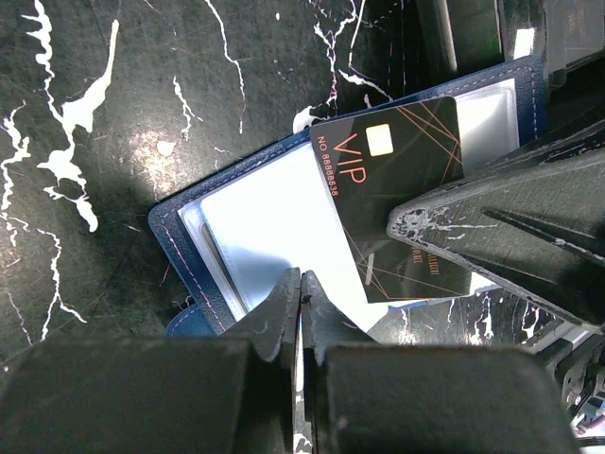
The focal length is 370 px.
Prompt: If I drew a straight line from the surface at (x=107, y=439) to the surface at (x=259, y=62), how long would it be?
Response: approx. 13.2 cm

Prompt: Tell me which of the surface at (x=38, y=246) and the surface at (x=259, y=62) sits nearer to the lens.
Response: the surface at (x=38, y=246)

Prompt: The surface at (x=582, y=273) is how far from the surface at (x=229, y=234)?
Response: approx. 12.5 cm

Prompt: Where along the depth axis is the surface at (x=107, y=439), counting from the camera?
Response: approx. 2.9 cm

Prompt: How far is the surface at (x=38, y=246) located from the surface at (x=545, y=349)?
Response: approx. 38.4 cm

Prompt: whats closer to the camera the surface at (x=351, y=303) or the surface at (x=545, y=349)
Response: the surface at (x=351, y=303)

Prompt: Estimate the camera's range to the surface at (x=582, y=273).
Response: approx. 12.6 cm

